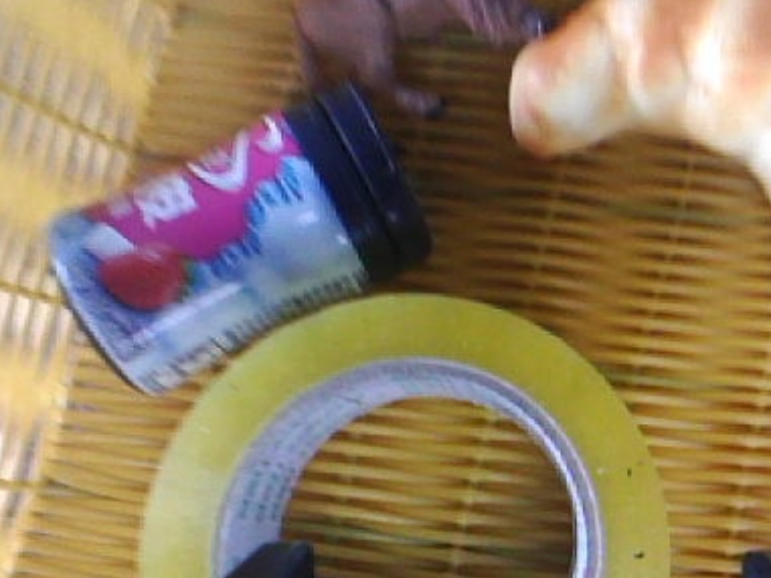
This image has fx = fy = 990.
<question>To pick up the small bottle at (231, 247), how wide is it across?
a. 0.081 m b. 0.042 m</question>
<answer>b. 0.042 m</answer>
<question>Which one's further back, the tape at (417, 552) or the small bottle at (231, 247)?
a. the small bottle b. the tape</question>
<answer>b. the tape</answer>
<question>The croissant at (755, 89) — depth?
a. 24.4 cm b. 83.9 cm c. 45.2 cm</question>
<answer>a. 24.4 cm</answer>
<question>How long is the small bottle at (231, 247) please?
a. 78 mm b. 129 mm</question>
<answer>a. 78 mm</answer>
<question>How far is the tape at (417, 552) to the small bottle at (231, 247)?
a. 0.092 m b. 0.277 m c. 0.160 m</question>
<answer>a. 0.092 m</answer>
